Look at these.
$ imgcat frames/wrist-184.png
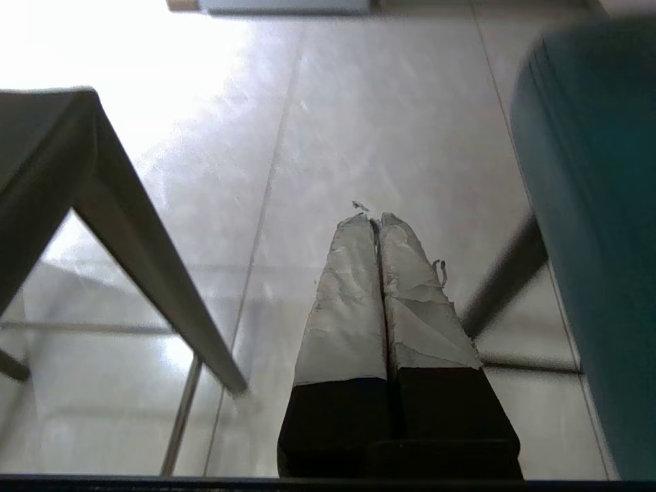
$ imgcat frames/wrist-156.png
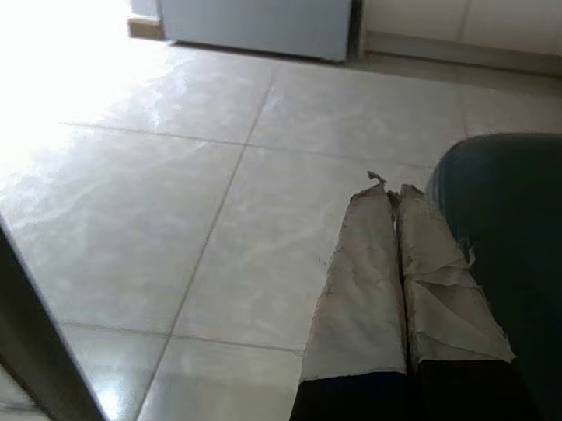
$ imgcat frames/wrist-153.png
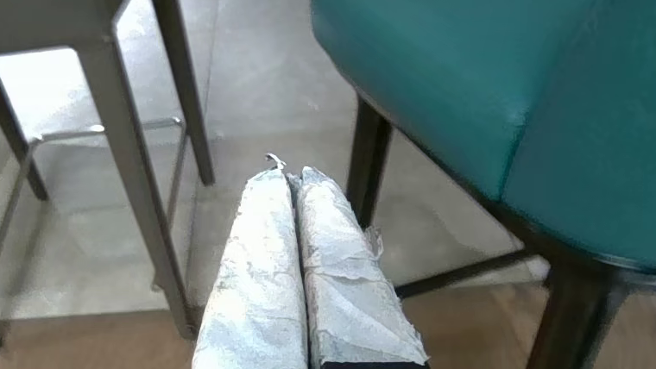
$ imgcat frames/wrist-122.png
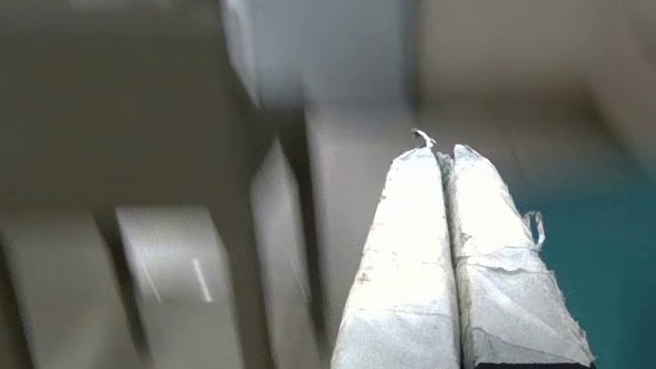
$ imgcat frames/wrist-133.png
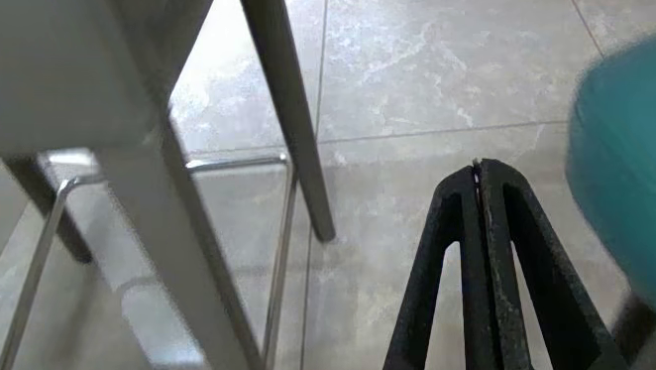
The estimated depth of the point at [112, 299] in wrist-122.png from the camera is 152.6 centimeters.
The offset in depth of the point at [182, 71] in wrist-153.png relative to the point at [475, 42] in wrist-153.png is 67.5 centimeters.
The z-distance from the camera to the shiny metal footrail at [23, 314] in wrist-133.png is 85.3 centimeters.
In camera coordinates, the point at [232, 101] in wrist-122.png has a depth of 66.1 centimeters.
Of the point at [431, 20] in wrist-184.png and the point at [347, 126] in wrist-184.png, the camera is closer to the point at [347, 126] in wrist-184.png.
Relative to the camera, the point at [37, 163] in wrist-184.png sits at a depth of 26.0 centimeters.
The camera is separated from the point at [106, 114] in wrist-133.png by 37.1 centimeters.
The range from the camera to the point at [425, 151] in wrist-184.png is 112.8 centimeters.
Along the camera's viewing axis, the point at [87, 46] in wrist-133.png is 34.2 centimeters out.
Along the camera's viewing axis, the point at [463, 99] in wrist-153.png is 34.6 centimeters out.
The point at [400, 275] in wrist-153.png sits 103.7 centimeters from the camera.
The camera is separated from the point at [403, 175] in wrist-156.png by 127.3 centimeters.
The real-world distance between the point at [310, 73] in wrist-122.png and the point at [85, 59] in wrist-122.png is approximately 185.9 centimeters.
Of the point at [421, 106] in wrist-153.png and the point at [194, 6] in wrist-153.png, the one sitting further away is the point at [194, 6] in wrist-153.png.
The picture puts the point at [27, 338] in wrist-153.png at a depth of 91.5 centimeters.
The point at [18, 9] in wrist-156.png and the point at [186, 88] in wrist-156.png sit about 84.0 centimeters from each other.
